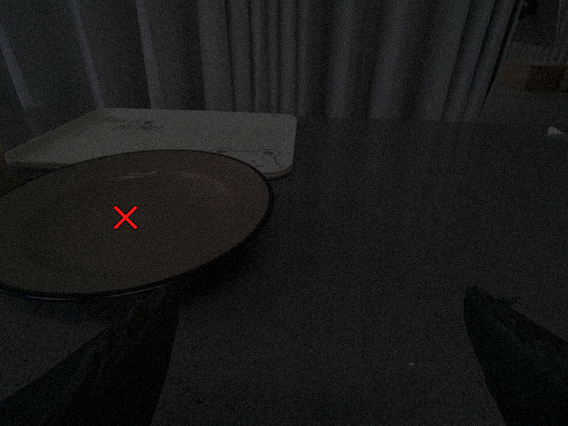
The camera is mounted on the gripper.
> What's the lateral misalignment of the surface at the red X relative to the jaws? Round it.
Left 6 inches.
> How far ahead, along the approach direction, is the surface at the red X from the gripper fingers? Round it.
Around 8 inches.
